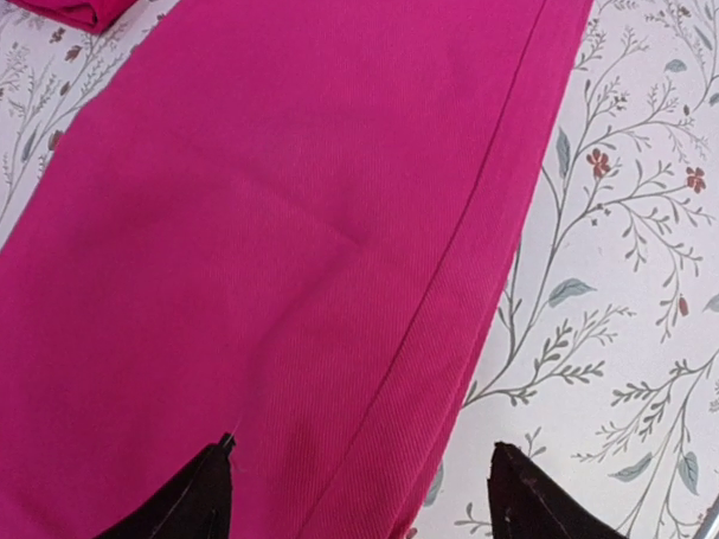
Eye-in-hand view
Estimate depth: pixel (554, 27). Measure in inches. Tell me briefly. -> The estimated depth of pixel (554, 27) from the camera is 7.3 in.
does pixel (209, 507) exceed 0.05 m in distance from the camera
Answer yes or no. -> Yes
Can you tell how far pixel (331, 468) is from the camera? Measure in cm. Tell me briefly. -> The range from the camera to pixel (331, 468) is 15.9 cm.
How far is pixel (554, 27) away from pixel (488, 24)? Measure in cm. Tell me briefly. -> Taking depth into account, pixel (554, 27) and pixel (488, 24) are 4.2 cm apart.
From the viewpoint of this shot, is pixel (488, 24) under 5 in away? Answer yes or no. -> No
